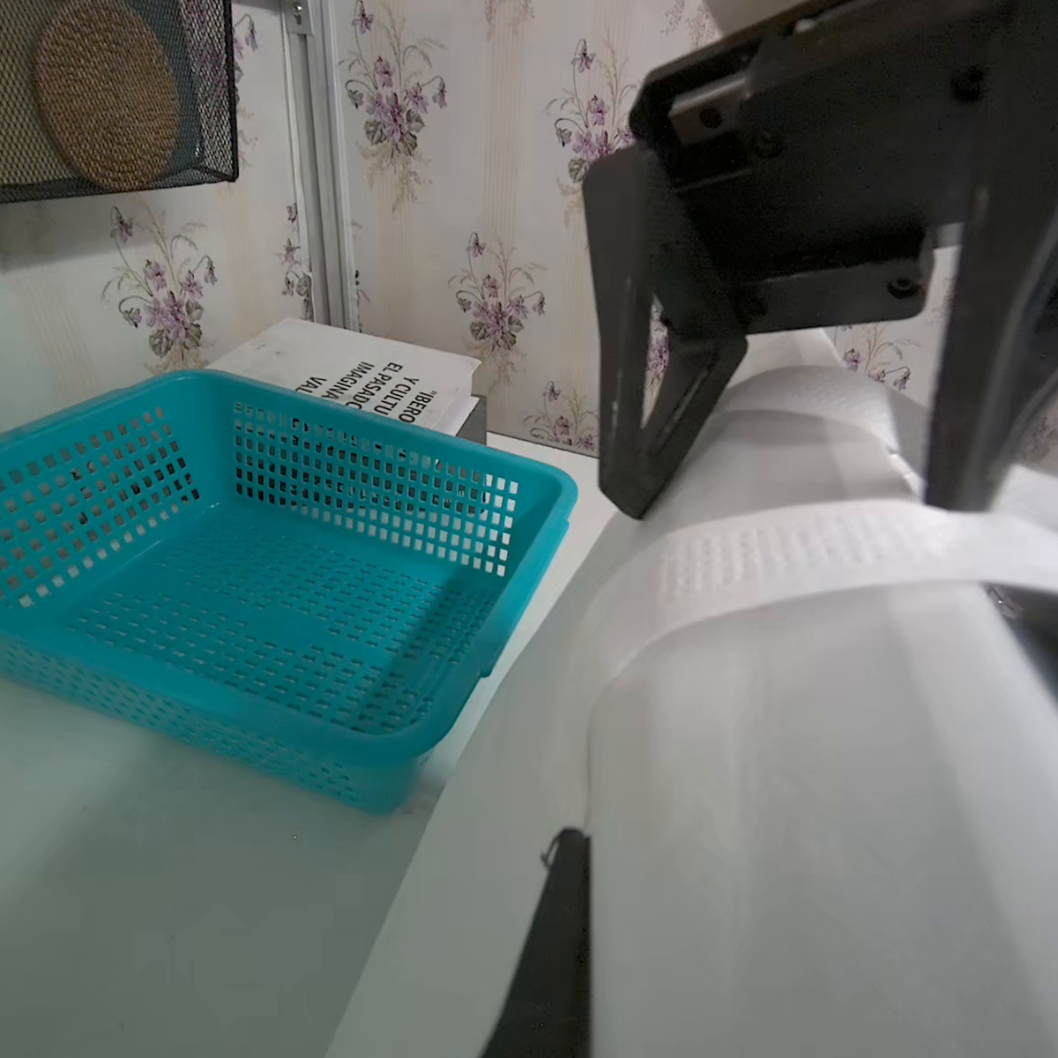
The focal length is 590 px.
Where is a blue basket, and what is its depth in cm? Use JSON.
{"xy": [232, 560], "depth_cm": 46.8}
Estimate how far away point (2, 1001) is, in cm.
24.9
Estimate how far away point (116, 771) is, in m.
0.328
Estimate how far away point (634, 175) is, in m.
0.134
